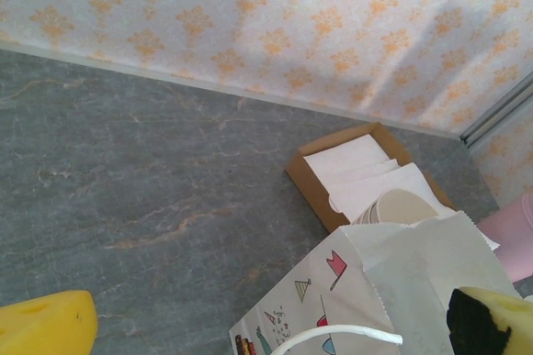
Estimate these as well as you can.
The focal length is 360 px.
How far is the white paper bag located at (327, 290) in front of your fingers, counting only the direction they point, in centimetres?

Estimated 10.8 cm.

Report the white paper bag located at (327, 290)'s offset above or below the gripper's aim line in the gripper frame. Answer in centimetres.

Move 9.7 cm down.

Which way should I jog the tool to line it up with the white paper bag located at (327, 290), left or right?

Easy: right.

